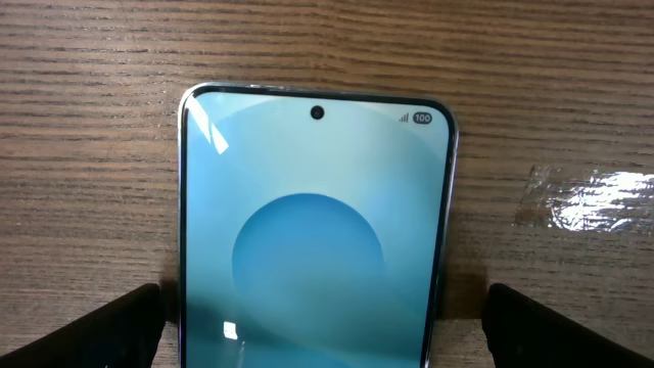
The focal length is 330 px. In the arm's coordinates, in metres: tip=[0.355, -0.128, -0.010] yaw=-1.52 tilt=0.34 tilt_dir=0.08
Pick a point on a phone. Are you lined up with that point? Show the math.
Phone: at (317, 169)
Where the gripper would land: (324, 301)
Offset right in the picture ≈ -0.002 m
Offset up in the picture ≈ 0.039 m
Picture right, in the arm's axes = (cos(yaw), sin(yaw)) = (cos(-1.52), sin(-1.52)) = (0.051, -0.999)
Picture up, in the arm's axes = (-sin(yaw), cos(yaw)) = (0.999, 0.051)
Move = offset right × picture right + offset up × picture up = -0.002 × (0.051, -0.999) + 0.039 × (0.999, 0.051) = (0.039, 0.004) m
Target = tip + move = (0.355, -0.128) + (0.039, 0.004) = (0.394, -0.124) m
Length of the move = √(0.039² + 0.004²) = 0.039 m
Lined up (within 0.02 m)? 0.039 ≥ 0.02, so no
